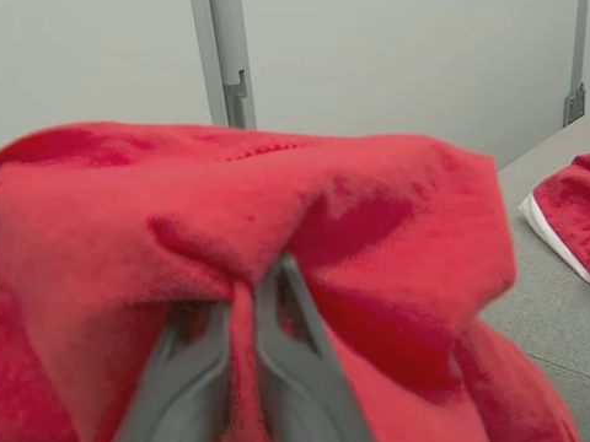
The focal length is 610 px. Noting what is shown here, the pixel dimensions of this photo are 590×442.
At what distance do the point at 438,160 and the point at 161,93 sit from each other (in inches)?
22.16

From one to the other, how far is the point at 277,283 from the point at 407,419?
0.102 feet

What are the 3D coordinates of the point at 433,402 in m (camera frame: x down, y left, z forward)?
(0.032, -0.024, 0.107)

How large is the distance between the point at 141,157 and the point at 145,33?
0.545 meters

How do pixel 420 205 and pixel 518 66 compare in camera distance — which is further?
pixel 518 66

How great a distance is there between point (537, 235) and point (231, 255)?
1.715ft

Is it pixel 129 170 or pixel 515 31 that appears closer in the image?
pixel 129 170

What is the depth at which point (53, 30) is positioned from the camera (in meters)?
0.546

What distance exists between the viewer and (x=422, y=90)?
1040mm

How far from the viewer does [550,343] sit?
46.2 centimetres

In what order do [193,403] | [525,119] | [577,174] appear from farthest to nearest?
[525,119], [577,174], [193,403]

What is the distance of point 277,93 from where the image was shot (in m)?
0.789

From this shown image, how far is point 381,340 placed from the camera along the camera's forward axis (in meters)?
0.109

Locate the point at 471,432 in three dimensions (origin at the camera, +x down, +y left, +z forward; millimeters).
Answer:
(37, -30, 106)

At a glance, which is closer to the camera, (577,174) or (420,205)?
(420,205)

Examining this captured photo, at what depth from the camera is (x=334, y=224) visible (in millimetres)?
111

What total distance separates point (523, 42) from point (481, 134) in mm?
228

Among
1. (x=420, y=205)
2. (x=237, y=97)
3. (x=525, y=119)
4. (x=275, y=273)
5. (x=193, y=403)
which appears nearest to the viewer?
(x=193, y=403)

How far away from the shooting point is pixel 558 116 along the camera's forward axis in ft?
4.988

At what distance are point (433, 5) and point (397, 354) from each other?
1.000 metres

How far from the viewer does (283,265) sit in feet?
0.321

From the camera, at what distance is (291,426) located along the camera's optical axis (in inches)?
2.76

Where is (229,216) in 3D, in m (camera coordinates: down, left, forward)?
(-0.001, 0.010, 0.095)
